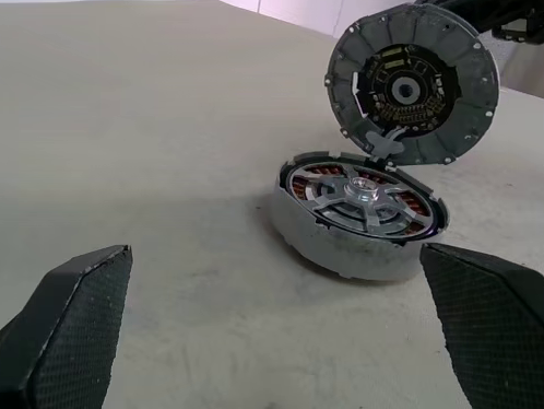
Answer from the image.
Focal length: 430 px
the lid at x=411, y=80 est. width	8 centimeters
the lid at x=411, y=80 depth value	22 centimeters
